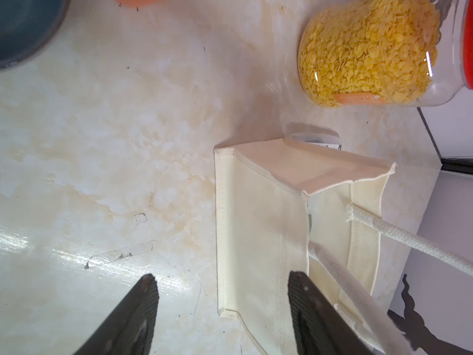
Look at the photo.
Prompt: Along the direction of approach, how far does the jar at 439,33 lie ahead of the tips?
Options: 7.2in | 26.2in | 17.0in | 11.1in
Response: 7.2in

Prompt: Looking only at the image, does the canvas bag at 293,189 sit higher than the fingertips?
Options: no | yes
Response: yes

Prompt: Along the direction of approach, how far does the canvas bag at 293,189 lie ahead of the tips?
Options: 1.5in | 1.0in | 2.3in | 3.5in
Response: 3.5in

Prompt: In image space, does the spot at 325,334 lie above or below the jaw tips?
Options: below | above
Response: below

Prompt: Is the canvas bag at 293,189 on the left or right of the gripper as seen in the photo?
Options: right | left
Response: right

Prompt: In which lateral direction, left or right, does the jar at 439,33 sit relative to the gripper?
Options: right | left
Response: right

